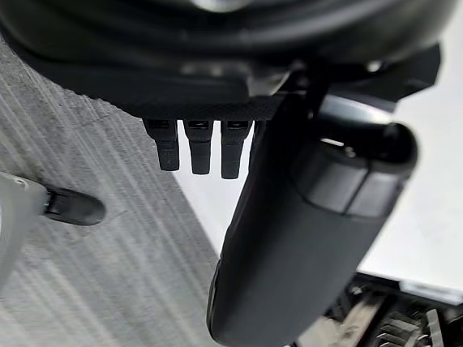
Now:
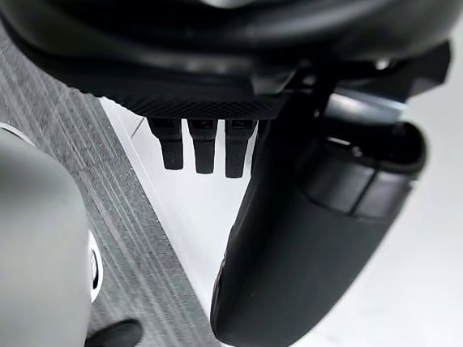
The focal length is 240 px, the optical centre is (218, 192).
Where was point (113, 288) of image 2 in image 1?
[135, 230]
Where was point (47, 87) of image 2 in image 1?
hidden
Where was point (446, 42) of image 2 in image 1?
on the gripper
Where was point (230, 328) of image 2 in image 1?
on the gripper
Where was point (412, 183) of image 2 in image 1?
on the gripper
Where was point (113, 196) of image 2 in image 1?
[127, 146]
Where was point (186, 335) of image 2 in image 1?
[203, 272]
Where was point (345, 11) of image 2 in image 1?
on the gripper
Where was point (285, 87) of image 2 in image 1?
on the gripper
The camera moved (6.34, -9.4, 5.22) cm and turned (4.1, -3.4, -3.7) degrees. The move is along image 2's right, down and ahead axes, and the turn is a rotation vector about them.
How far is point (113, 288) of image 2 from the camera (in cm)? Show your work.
Same point in image 1: (135, 230)
Lens distortion: small
With the camera's turn undone = (135, 230) rotated by (-4.1, 3.4, 3.7) degrees = (147, 242)
Disparity in y = 242 - 288 = -46 px
Pixels from centre = 242 - 192 = 50 px
Depth = (focal length * move down - pixels from centre * move ahead) / disparity = (240 * (-9.4) - 50 * 5.22) / (-46) = (-2256 - 261) / (-46) = -2517 / (-46) = 54.7 cm
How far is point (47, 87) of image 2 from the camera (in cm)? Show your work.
Same point in image 1: hidden, so can't triangulate
Estimated depth ~ 52.7 cm
